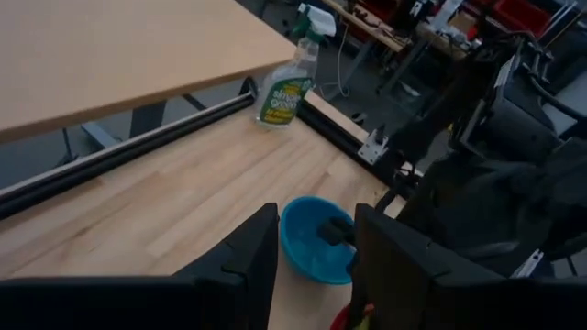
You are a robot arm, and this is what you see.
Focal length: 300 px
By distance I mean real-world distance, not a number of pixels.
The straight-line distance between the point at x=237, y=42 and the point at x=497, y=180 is 84 centimeters.
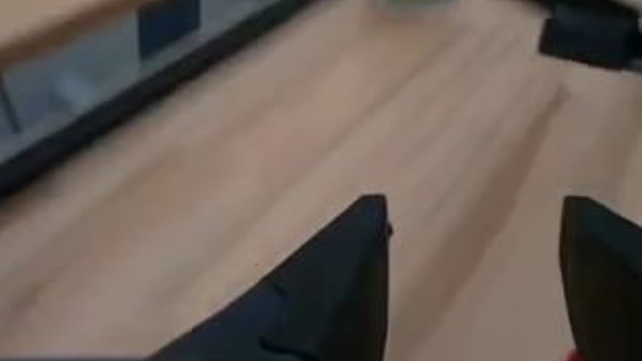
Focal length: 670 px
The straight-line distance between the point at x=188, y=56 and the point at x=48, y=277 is 22 centimeters.
